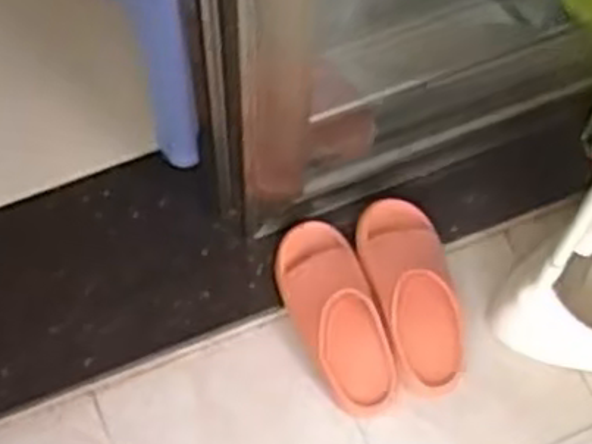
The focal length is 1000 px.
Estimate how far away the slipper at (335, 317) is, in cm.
125.6
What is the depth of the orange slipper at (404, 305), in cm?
127.1
